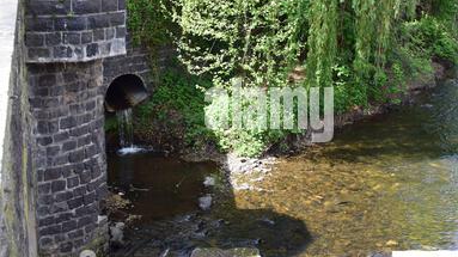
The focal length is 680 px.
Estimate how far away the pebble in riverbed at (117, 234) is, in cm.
1053.1
